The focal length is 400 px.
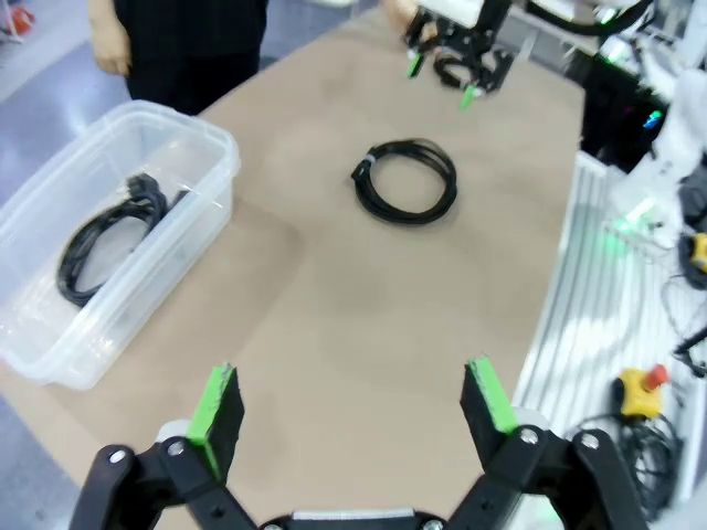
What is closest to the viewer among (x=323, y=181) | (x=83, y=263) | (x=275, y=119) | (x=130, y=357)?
(x=130, y=357)

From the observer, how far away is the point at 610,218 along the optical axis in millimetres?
780

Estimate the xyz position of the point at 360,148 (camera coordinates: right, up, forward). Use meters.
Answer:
(0.014, 0.187, 0.587)

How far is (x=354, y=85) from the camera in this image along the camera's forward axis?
2.235 ft

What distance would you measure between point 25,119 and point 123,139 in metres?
2.420

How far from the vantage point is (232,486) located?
334 mm

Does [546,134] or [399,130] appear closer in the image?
[399,130]

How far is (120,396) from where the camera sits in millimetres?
361

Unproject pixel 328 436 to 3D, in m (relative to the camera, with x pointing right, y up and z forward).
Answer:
(-0.022, -0.161, 0.371)

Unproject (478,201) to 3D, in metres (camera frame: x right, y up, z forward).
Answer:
(0.186, 0.103, 0.559)

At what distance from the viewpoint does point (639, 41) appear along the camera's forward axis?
1504 millimetres

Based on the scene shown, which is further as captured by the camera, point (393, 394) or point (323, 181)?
point (323, 181)

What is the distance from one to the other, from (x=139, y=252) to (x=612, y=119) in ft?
6.829

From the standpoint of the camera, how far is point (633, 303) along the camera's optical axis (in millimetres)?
683

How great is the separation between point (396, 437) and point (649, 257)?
779mm

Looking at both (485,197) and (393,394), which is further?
(485,197)

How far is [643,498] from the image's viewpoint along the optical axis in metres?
0.462

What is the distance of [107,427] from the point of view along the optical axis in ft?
1.120

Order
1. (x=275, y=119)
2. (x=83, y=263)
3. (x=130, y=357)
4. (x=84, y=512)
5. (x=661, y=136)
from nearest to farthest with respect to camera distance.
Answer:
(x=84, y=512)
(x=130, y=357)
(x=83, y=263)
(x=275, y=119)
(x=661, y=136)

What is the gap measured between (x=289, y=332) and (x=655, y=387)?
1.874 ft

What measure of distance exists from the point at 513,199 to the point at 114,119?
22.67 inches

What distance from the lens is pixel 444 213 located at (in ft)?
1.707

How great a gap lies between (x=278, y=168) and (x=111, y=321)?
1.043 ft
